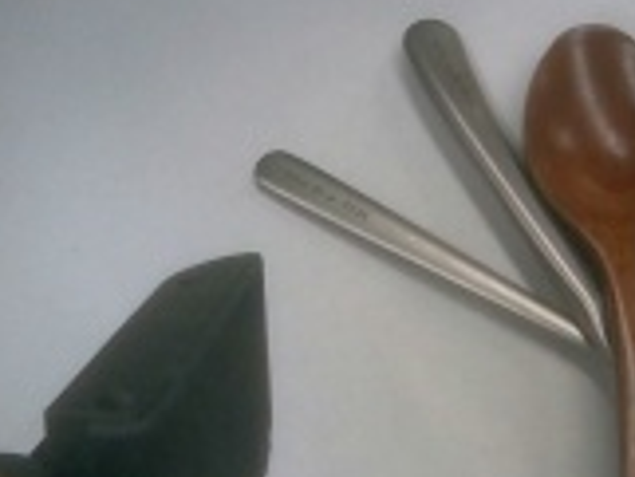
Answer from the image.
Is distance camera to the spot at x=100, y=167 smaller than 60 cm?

Yep.

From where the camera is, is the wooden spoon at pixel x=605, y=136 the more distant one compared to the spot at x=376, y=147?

Nope.

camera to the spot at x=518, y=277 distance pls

21.4 cm.

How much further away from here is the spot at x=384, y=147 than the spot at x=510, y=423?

4.5 cm.

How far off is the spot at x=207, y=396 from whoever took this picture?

8.0 cm.

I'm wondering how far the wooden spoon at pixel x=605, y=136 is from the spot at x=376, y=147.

6.6 cm.

